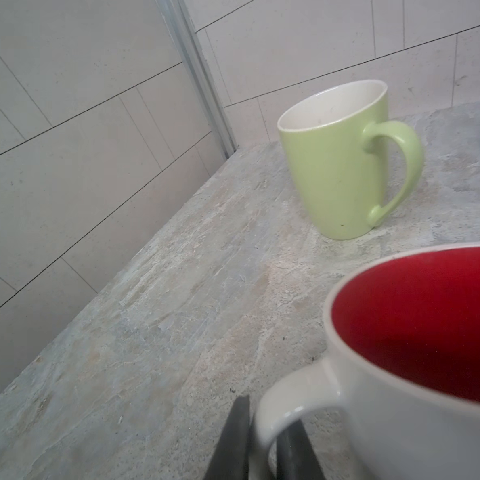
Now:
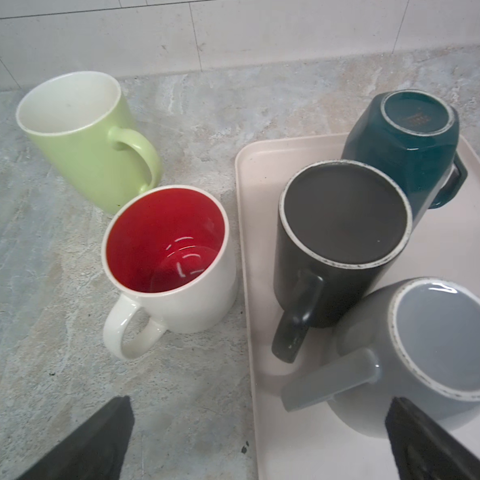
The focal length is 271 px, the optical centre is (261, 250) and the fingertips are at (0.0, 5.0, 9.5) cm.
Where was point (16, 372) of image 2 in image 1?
[204, 370]
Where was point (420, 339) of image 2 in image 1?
out of view
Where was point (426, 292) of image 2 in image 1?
out of view
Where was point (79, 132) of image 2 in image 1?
[334, 125]
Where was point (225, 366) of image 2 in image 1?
out of view
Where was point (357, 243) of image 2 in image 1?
out of view
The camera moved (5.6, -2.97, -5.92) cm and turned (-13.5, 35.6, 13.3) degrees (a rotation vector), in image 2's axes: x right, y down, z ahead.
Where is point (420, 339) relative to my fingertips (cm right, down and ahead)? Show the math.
Same point in image 1: out of view, so can't triangulate
Depth by eye ~ 11.9 cm
Right of the camera ~ 7.0 cm
Down from the camera ~ 3.6 cm
From the fingertips = (right, down, depth) - fingertips = (7.0, 3.6, 11.9) - (0.0, 5.0, 9.5) = (7.0, -1.4, 2.4) cm
Between the fingers? no
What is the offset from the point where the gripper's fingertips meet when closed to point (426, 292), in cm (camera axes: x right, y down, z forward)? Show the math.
Same point in image 1: out of view, so can't triangulate
Depth by eye ~ 12.8 cm
Right of the camera ~ 7.8 cm
Down from the camera ~ 1.8 cm
From the fingertips = (right, down, depth) - fingertips = (7.8, 1.8, 12.8) - (0.0, 5.0, 9.5) = (7.8, -3.2, 3.3) cm
Between the fingers? no
